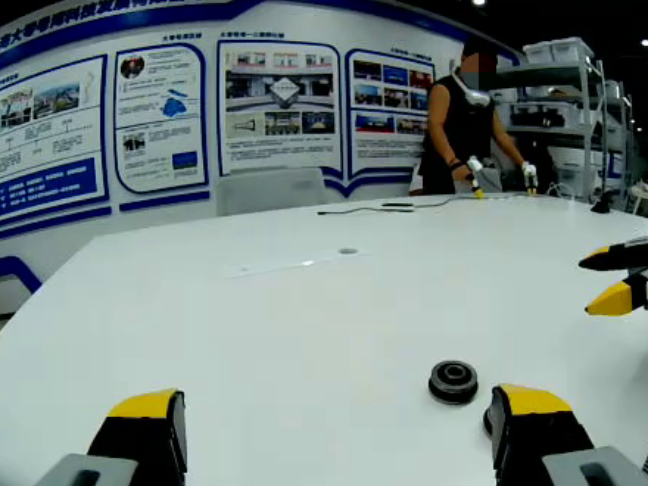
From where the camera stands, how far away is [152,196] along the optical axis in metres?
1.94

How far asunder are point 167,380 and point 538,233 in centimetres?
89.5

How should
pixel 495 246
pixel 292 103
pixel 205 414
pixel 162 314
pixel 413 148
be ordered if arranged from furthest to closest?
1. pixel 413 148
2. pixel 292 103
3. pixel 495 246
4. pixel 162 314
5. pixel 205 414

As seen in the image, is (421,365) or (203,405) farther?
(421,365)

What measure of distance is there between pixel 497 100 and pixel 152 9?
116.74 inches

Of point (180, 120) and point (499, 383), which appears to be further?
point (180, 120)

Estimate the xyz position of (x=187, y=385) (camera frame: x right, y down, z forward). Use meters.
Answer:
(-0.133, 0.137, 0.260)

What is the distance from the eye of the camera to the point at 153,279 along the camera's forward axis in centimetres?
52.7

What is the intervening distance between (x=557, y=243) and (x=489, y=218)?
0.32 m

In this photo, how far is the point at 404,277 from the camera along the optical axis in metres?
0.50

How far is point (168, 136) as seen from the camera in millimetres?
1873

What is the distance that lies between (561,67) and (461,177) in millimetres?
1586

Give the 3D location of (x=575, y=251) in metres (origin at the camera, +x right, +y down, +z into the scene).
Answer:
(0.589, 0.016, 0.560)

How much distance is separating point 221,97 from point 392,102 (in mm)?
1424

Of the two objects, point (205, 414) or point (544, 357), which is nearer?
point (205, 414)

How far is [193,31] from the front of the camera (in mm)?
1709

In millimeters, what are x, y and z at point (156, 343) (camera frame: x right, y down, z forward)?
(-205, 122, 328)

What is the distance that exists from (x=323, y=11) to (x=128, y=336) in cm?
262.3

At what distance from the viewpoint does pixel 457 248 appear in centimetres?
63.2

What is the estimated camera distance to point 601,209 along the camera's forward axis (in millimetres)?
1022

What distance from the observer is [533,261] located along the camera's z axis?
527 mm

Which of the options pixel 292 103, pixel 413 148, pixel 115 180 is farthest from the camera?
pixel 413 148

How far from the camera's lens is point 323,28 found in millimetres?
2064
